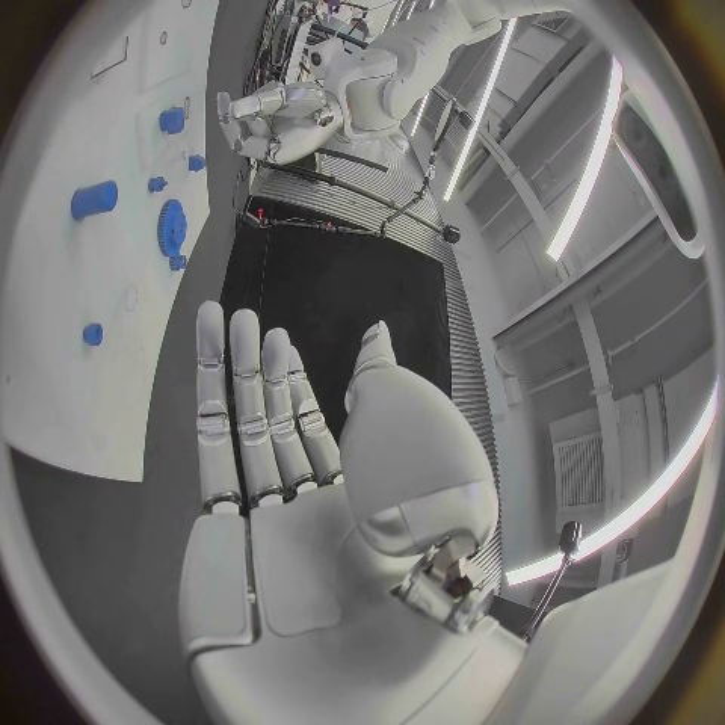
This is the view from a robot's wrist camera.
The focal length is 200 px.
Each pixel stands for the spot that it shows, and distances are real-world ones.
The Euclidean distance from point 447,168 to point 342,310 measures 3.45 m.
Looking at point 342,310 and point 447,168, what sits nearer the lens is point 342,310.
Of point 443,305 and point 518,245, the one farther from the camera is point 518,245.
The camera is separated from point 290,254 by 0.92 m.
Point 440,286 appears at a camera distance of 1.33 m.
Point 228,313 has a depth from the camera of 0.77 m.
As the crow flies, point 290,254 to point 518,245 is 2.96 m.
